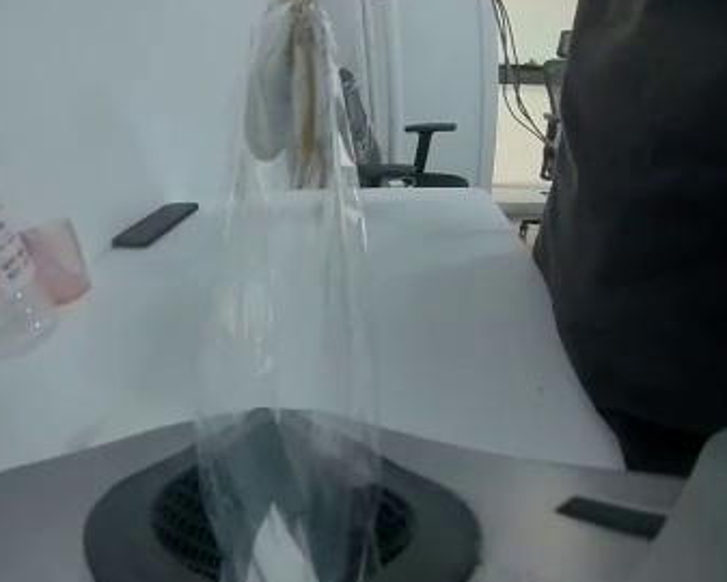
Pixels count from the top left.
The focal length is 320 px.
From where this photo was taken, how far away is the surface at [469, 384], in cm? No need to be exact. 24 cm
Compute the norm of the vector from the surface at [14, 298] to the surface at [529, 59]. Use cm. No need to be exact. 275 cm
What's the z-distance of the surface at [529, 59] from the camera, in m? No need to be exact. 1.89 m
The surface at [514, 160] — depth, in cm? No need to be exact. 229 cm
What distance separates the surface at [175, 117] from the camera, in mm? 545 mm
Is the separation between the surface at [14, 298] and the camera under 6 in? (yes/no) No
